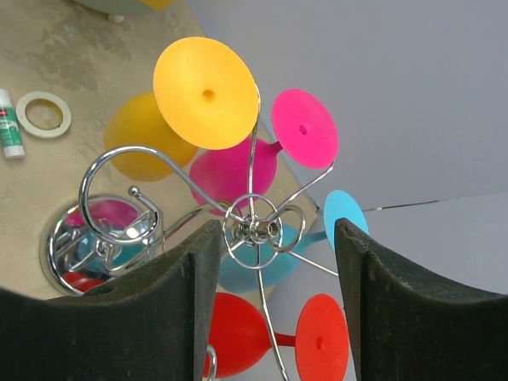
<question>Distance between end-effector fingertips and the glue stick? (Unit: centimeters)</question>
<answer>approximately 41.2 centimetres</answer>
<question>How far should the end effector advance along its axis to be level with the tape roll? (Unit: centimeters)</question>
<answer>approximately 28.3 centimetres</answer>
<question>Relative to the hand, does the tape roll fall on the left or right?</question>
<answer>left</answer>
